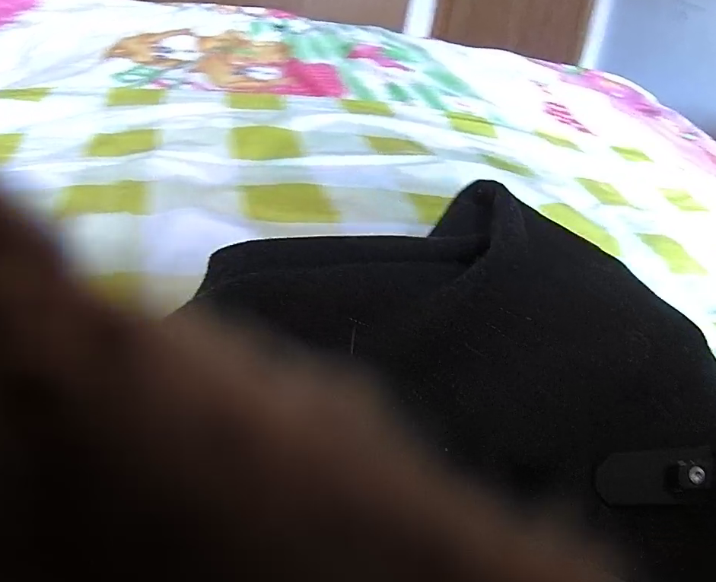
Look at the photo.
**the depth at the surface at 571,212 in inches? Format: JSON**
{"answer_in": 17.6}

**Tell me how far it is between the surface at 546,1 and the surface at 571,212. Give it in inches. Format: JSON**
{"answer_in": 117.9}

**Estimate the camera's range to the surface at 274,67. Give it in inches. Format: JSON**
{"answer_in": 26.8}

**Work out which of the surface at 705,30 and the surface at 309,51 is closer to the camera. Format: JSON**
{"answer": "surface at 309,51"}

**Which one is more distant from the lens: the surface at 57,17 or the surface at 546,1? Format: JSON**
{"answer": "surface at 546,1"}

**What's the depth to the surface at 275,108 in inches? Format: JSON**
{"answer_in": 20.5}

